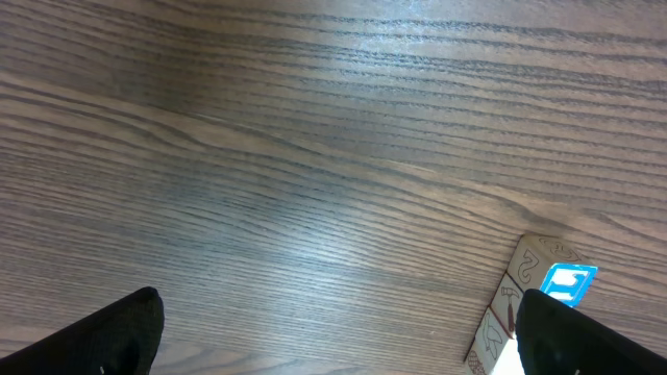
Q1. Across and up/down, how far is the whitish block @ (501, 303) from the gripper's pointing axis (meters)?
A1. The sideways and vertical offset from the gripper's axis to the whitish block @ (501, 303) is 0.113 m to the right and 0.097 m down.

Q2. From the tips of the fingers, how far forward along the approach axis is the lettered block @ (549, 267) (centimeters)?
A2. 8.1 cm forward.

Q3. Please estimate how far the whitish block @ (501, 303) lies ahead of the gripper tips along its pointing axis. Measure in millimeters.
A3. Looks like 99 mm.

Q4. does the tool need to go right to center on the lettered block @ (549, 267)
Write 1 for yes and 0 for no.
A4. 1

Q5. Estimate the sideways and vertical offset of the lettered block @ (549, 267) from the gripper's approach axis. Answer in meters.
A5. You'd move 0.123 m to the right and 0.052 m down.

